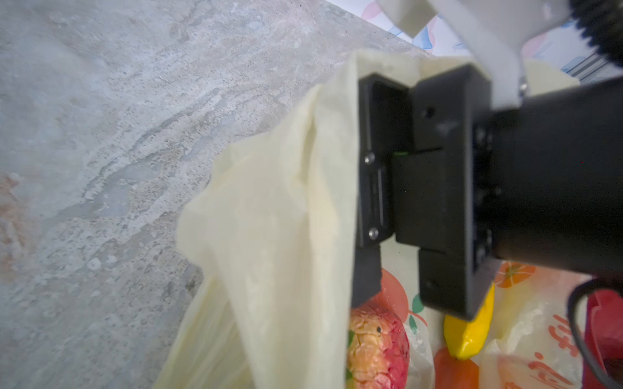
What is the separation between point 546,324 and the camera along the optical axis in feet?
0.552

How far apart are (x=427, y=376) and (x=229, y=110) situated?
256 millimetres

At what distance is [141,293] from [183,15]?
25.5 centimetres

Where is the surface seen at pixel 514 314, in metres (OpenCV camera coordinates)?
(0.171, 0.090, 0.179)

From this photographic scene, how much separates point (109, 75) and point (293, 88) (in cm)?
16.0

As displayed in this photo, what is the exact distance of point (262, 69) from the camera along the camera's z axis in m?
0.241

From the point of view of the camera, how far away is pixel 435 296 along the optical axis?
0.064 metres

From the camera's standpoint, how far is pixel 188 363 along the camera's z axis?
12.0 centimetres

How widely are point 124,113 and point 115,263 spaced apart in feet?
0.342

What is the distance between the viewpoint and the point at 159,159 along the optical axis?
0.158 m

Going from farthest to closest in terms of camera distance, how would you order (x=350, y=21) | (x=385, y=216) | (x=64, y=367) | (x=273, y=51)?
(x=350, y=21) > (x=273, y=51) > (x=64, y=367) > (x=385, y=216)

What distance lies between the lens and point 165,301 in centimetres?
12.6

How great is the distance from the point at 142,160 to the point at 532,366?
308 mm

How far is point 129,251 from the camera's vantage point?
129mm

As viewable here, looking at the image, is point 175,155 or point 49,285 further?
point 175,155

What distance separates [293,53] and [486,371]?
13.69 inches

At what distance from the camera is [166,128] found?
0.557 ft

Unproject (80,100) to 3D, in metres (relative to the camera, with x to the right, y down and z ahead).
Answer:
(-0.160, -0.064, 0.154)

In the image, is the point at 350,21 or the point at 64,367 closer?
the point at 64,367

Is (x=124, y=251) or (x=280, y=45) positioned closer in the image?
(x=124, y=251)

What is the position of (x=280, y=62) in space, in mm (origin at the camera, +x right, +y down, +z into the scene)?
(-32, -150, 258)

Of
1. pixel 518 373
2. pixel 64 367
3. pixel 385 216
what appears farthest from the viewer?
pixel 518 373

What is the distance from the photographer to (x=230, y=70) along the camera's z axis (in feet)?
0.727
